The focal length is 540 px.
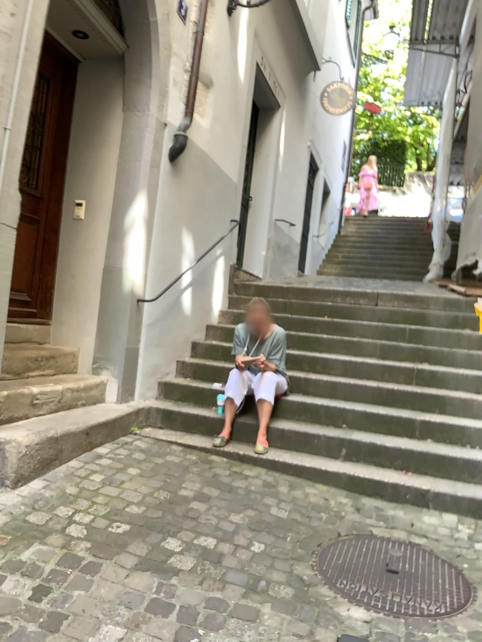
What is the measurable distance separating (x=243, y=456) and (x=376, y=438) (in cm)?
96

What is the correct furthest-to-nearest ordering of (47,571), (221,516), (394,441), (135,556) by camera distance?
1. (394,441)
2. (221,516)
3. (135,556)
4. (47,571)

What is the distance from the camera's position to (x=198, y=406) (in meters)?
4.41

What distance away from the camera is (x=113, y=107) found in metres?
4.21

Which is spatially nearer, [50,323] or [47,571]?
[47,571]

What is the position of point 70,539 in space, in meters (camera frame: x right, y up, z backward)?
(-0.75, -0.96, -2.37)

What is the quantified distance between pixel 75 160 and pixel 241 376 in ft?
7.06

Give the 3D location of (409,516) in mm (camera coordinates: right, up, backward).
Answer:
(946, -1119, -3057)

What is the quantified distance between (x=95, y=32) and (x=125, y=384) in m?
2.59

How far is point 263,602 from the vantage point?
6.93 ft

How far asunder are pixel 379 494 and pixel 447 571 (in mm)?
788

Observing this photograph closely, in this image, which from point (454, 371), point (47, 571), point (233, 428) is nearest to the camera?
point (47, 571)

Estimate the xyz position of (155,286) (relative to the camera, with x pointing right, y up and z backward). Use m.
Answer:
(-0.74, 0.29, -4.63)

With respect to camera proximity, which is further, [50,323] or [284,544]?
[50,323]

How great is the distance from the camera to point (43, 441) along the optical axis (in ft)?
9.55

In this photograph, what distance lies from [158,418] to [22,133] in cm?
234

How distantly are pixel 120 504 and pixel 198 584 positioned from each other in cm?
72

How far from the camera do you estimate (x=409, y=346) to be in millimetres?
4961

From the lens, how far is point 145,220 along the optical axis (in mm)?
4156

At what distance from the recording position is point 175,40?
4355 millimetres

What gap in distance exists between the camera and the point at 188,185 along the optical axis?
4.71 metres

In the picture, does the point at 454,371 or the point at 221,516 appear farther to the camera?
the point at 454,371

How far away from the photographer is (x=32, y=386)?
132 inches
